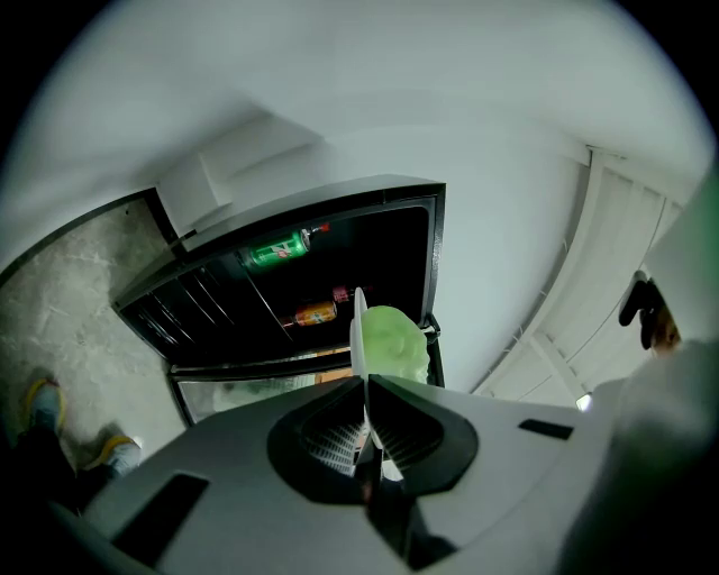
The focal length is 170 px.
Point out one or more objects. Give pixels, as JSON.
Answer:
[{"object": "cabbage", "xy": [396, 345]}, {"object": "plate", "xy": [360, 338]}]

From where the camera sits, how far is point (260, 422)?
4.6 cm
